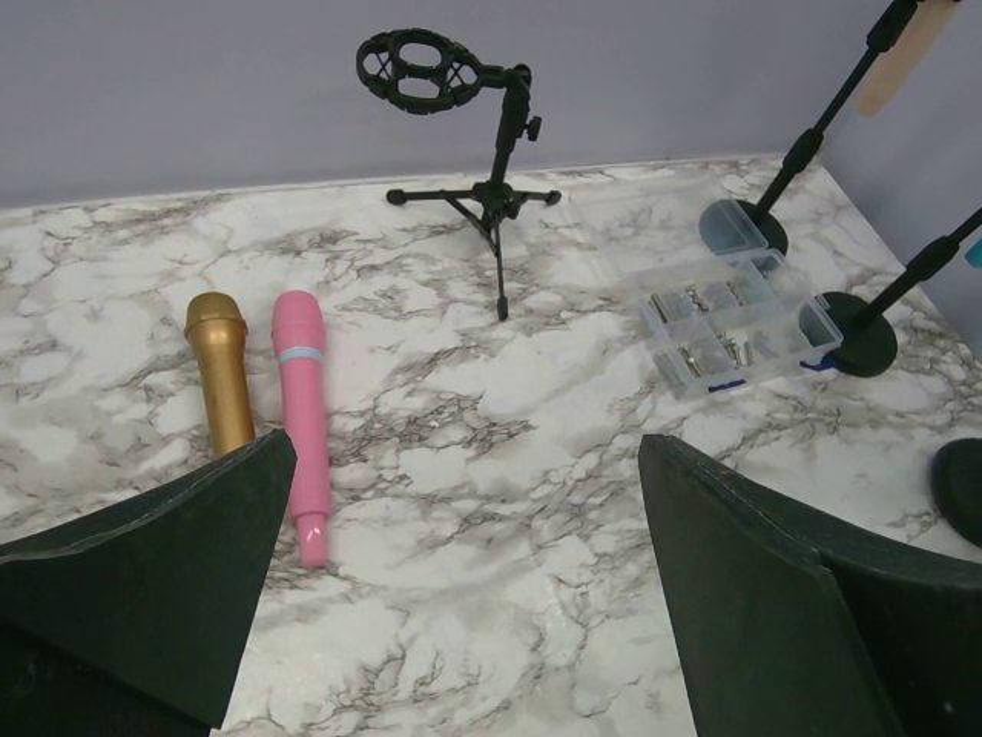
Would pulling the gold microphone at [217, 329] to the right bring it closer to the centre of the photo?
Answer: yes
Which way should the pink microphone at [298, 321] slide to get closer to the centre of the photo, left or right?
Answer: right
